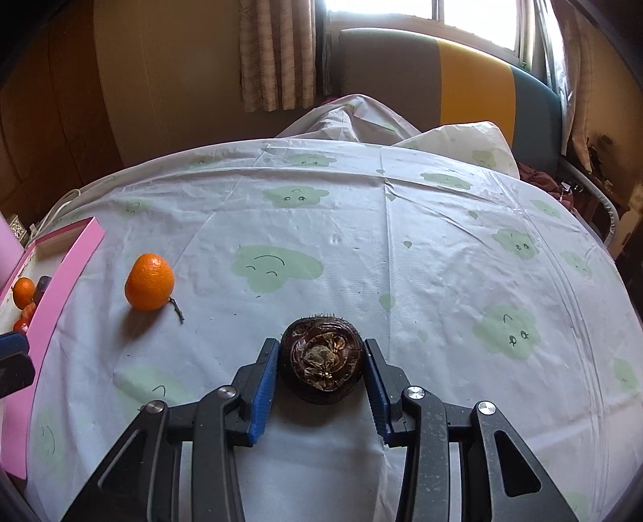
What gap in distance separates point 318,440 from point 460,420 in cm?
6.4

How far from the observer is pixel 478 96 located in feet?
2.006

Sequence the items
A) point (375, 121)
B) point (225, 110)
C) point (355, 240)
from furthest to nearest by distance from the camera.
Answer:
1. point (225, 110)
2. point (375, 121)
3. point (355, 240)

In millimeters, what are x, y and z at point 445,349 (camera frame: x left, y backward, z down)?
(-73, -126, 40)

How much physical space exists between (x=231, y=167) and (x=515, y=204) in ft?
1.268

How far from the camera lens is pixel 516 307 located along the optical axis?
0.142 meters

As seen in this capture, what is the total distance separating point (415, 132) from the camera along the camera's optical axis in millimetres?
562

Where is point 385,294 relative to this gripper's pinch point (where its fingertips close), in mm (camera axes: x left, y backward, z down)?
(-41, -26, -27)

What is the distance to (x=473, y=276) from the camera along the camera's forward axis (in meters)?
0.163

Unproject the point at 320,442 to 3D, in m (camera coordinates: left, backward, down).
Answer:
(-0.001, -0.096, 0.075)

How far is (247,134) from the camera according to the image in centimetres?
104.5

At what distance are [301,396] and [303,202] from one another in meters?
0.178

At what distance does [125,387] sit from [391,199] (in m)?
0.271

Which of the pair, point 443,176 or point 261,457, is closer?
point 261,457

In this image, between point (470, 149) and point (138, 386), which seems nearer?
point (138, 386)

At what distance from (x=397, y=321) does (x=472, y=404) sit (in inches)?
2.68

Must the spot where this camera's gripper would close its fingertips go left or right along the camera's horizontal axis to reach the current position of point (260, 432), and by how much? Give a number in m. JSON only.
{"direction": "left", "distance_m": 0.021}

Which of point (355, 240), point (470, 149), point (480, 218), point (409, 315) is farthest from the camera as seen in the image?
point (470, 149)

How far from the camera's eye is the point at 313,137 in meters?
0.456

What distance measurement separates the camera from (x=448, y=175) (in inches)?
10.90

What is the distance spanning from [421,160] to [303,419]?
1.142 feet

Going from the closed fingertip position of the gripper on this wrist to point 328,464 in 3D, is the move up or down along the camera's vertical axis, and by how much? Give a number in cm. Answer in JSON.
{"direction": "down", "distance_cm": 4.6}

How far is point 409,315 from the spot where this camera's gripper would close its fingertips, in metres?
0.058

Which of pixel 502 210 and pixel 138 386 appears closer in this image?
pixel 138 386

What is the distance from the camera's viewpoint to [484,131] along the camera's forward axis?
390 mm

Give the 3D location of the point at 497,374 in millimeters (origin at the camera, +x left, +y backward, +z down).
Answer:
(-106, -111, 56)

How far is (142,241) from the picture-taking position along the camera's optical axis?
202 millimetres
